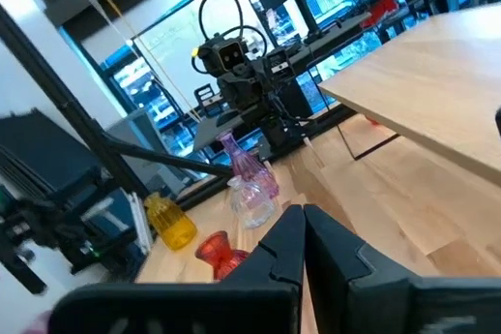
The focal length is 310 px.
> If a portrait-mode effect kept the foreground crisp and blurred the background, which of the small red vase near 215,253 or the yellow vase near 176,229 would end up blurrier?
[A] the yellow vase
[B] the small red vase
[A] the yellow vase
> Once the picture is rotated 180 degrees, which would have the larger top-origin y pixel value, the yellow vase near 176,229 or the ribbed pink vase near 250,168?
[A] the ribbed pink vase
[B] the yellow vase
[A] the ribbed pink vase
